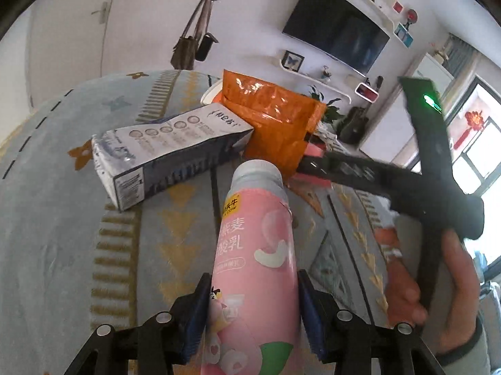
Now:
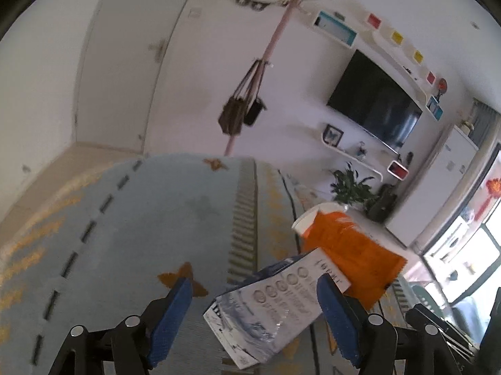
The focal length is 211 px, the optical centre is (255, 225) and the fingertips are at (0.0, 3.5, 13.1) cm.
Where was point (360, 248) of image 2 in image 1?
[269, 97]
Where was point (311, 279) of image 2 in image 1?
[201, 124]
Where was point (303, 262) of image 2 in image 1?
[195, 112]
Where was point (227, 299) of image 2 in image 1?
[102, 135]
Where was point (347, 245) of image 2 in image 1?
[254, 97]
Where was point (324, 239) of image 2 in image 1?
[230, 97]
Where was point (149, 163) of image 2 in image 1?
[79, 88]
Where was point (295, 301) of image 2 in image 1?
[177, 138]
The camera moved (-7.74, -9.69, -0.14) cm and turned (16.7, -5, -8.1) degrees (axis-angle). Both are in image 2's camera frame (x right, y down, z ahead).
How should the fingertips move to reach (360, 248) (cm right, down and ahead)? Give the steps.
In image 1: (269, 97)
Lens distortion: too large to triangulate
Depth: about 20.2 cm
Right of the camera: about 11.1 cm
Down from the camera: about 2.5 cm
From the fingertips = (right, down, depth) - fingertips = (11.1, 2.5, 20.2) - (0.0, 3.5, 13.1) = (11.1, -1.0, 7.1) cm
Between the fingers? no
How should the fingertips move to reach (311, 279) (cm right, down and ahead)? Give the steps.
In image 1: (201, 124)
Lens distortion: too large to triangulate
Depth: about 18.4 cm
Right of the camera: about 5.1 cm
Down from the camera: about 5.0 cm
From the fingertips = (right, down, depth) - fingertips = (5.1, 5.0, 18.4) - (0.0, 3.5, 13.1) = (5.1, 1.5, 5.3) cm
Between the fingers? no
